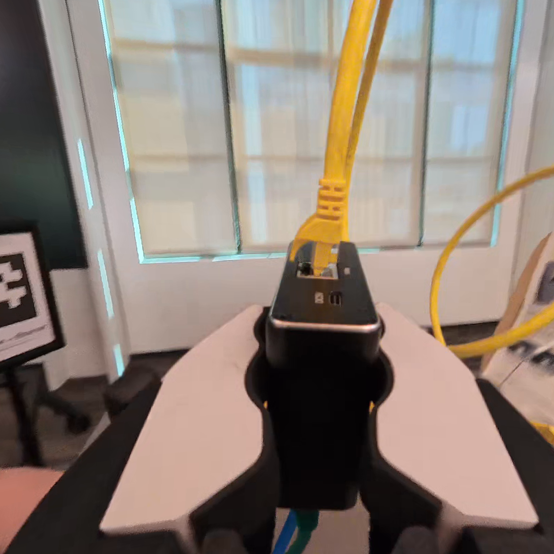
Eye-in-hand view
Which object lies further away from the lens, the black switch at pixel 320,371 or the point at 266,148?
=> The point at 266,148
The point at 224,167: less than 4 m from camera?
=> Yep
Depth reading at the point at 66,58? Answer in m.
=> 2.65 m
Note to self: check how much farther the point at 421,217 is from the camera than the point at 13,427. Answer in m.
=> 1.10 m
Is the point at 318,489 more distant from the camera than 0.2 m?
=> Nope
